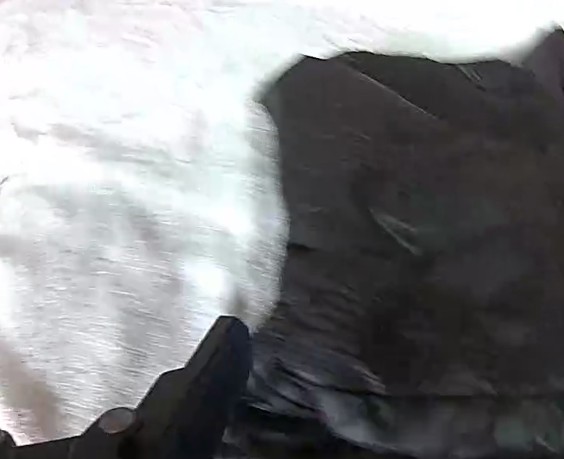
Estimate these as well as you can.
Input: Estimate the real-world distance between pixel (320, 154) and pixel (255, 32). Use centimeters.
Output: 15.6
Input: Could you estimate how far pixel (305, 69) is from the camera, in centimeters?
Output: 25.8
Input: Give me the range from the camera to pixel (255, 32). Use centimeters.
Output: 33.6
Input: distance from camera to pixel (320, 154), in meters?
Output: 0.231
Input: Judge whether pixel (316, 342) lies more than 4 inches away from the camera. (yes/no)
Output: yes
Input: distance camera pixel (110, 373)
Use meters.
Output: 0.192
